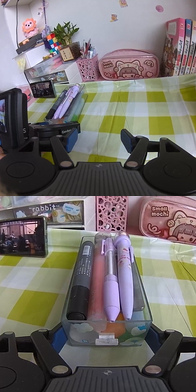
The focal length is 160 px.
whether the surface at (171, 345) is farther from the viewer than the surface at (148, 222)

No.

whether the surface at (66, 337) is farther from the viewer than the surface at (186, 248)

No.

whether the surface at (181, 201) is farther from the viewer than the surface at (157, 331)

Yes.

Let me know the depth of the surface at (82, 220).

243 millimetres.

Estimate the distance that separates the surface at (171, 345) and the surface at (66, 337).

85 millimetres.

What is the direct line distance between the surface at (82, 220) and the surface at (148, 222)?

140 millimetres.

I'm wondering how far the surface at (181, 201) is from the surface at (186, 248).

98 millimetres.

